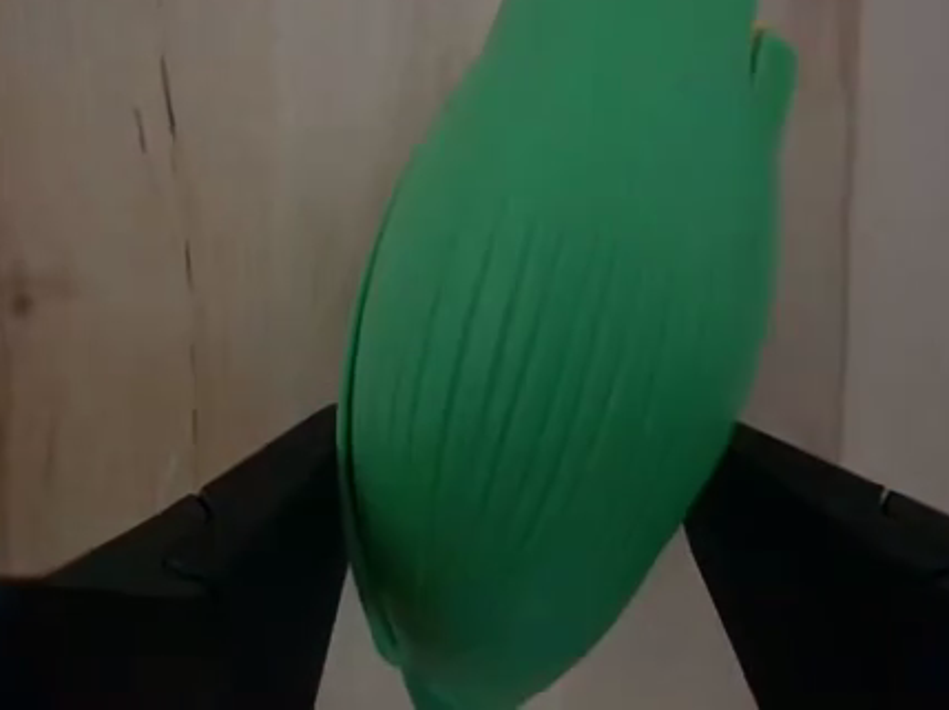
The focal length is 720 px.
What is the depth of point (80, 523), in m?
0.109
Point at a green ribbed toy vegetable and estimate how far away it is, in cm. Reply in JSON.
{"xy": [565, 304], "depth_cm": 7.3}
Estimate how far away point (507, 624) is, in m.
0.083
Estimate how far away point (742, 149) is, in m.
0.077
